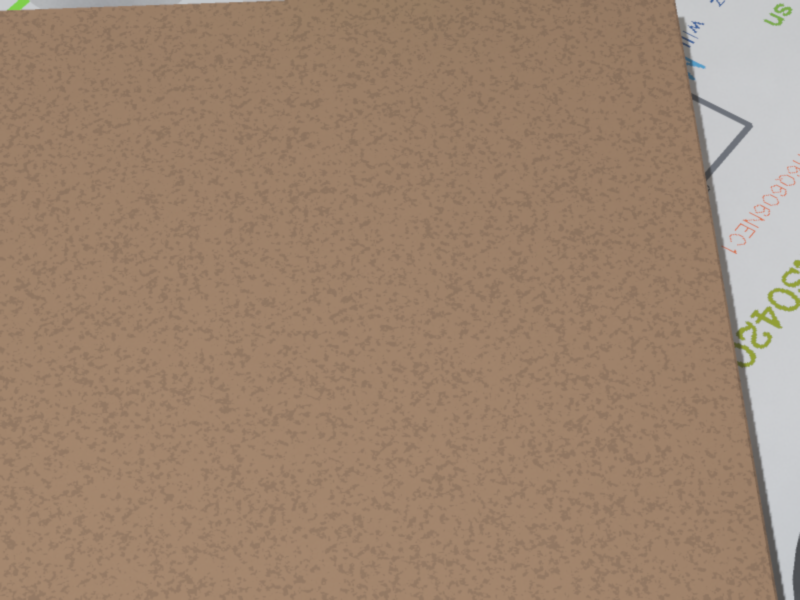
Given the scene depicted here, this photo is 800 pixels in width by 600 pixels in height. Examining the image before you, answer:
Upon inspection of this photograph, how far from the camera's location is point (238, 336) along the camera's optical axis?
2.234 feet

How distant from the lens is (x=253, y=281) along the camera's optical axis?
2.275 ft

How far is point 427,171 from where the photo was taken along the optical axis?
0.720 metres

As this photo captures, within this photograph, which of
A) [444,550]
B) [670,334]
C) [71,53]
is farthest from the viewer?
[71,53]

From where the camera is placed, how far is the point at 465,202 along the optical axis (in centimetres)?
71.2

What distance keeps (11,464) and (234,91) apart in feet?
0.488

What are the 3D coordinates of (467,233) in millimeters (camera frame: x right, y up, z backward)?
(20, 19, -705)

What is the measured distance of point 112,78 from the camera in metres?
0.744

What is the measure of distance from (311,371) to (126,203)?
0.273 ft

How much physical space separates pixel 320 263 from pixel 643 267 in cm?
9.3

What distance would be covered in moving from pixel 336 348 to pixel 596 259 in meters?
0.081

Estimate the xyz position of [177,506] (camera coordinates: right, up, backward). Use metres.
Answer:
(-0.059, -0.055, -0.645)

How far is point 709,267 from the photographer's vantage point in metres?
0.696

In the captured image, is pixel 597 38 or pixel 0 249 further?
pixel 597 38

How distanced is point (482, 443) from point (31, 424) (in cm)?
12.3

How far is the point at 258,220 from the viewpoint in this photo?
0.708m

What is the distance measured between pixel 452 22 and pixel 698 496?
0.622ft

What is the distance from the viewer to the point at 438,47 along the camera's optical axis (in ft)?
2.467

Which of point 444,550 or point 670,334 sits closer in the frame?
point 444,550

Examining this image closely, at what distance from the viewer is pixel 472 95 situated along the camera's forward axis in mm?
739

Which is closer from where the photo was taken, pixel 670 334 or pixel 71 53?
pixel 670 334

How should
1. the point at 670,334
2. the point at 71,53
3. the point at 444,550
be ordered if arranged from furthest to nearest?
1. the point at 71,53
2. the point at 670,334
3. the point at 444,550

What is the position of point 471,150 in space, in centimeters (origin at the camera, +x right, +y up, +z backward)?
(2.1, 4.5, -72.5)
